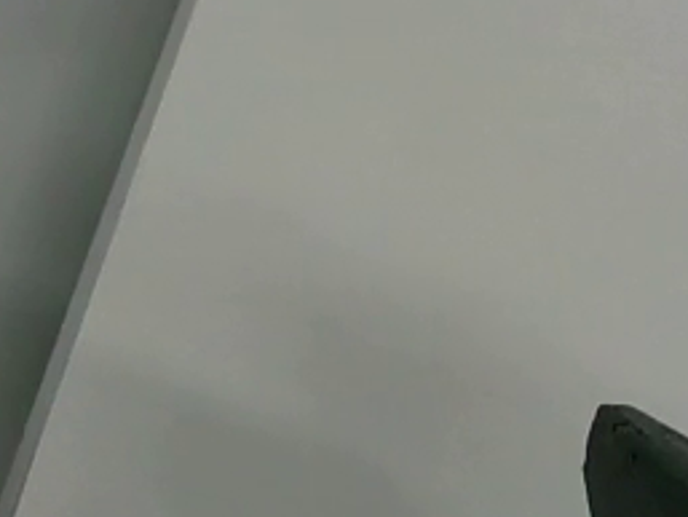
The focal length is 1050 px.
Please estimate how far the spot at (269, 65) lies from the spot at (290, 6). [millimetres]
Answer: 20 mm
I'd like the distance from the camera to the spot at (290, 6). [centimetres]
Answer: 34 cm
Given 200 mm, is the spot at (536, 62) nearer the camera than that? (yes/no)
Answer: No
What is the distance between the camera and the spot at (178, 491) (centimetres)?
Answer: 33 cm
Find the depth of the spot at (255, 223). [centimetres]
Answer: 33 cm
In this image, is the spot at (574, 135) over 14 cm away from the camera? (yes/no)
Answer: Yes
